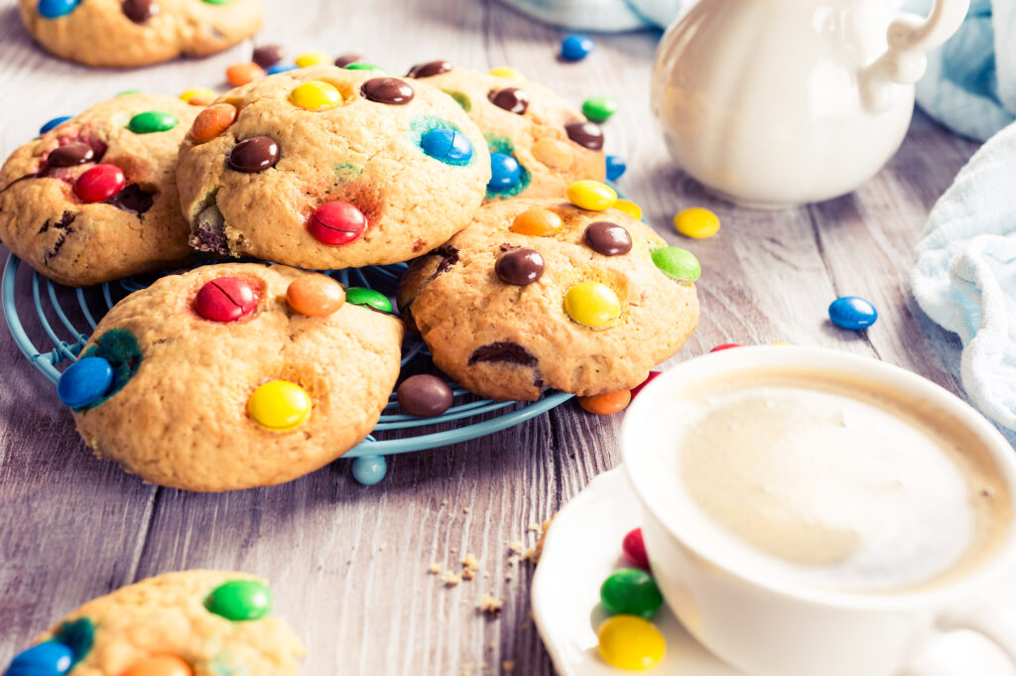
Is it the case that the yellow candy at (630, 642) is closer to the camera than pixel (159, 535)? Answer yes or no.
Yes

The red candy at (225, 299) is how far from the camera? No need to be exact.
31 cm

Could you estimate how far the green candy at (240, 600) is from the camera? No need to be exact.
26 cm

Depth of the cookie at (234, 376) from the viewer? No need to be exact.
30 cm

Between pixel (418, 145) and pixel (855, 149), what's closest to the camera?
Pixel (418, 145)

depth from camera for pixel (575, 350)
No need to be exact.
32 cm

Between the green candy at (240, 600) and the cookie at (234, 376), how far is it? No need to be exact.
6 cm

